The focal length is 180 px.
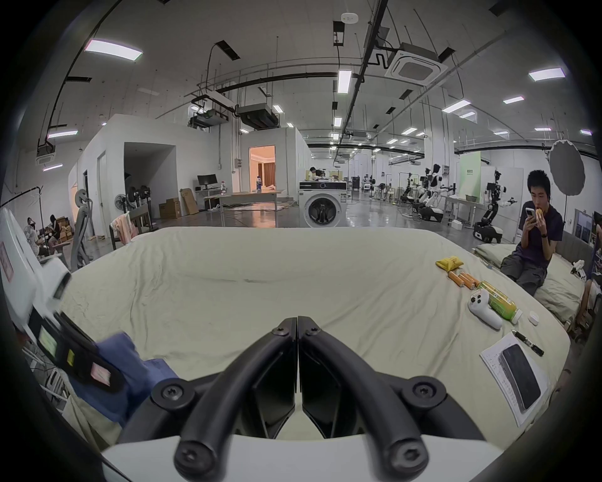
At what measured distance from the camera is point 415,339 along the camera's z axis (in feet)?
0.90

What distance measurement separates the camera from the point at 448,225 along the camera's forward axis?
11.639 ft

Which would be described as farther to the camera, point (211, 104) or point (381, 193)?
point (381, 193)

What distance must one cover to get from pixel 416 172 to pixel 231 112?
319.59 inches

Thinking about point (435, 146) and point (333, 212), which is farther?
point (435, 146)

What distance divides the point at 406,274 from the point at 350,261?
0.20 m

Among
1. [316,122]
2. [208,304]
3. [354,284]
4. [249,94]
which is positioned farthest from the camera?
[316,122]

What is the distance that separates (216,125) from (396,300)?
25.735 ft

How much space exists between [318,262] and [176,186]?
586.8 centimetres

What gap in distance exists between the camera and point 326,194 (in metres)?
2.08

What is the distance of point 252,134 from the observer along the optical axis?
6.26m

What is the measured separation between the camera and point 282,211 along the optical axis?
5406mm

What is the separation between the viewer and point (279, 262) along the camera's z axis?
61.7cm

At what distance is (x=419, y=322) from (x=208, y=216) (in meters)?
5.44

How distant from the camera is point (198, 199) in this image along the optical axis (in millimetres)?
5551

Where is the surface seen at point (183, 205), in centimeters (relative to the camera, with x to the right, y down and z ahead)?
(-376.9, -115.5, 483.5)

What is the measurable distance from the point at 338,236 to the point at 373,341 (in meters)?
0.63

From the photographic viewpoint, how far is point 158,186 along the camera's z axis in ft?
15.06

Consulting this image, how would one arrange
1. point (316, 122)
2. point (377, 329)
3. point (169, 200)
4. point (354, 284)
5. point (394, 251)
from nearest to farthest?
1. point (377, 329)
2. point (354, 284)
3. point (394, 251)
4. point (169, 200)
5. point (316, 122)

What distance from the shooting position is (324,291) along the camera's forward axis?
0.45 m

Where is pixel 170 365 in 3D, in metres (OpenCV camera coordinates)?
(-0.239, 0.227, 0.214)

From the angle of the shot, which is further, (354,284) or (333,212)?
(333,212)

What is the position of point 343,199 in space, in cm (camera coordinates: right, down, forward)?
(51.0, -50.9, 208.2)
